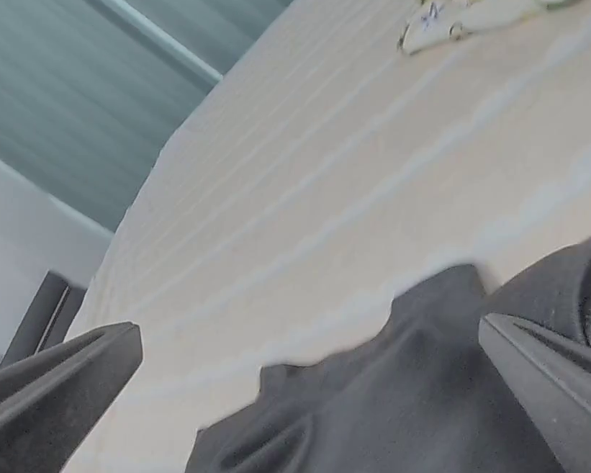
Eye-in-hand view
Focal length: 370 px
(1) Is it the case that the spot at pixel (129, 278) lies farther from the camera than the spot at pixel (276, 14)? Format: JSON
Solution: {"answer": false}
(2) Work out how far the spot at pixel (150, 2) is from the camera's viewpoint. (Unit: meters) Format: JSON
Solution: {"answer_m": 1.33}
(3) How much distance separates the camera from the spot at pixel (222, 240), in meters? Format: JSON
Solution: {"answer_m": 0.45}
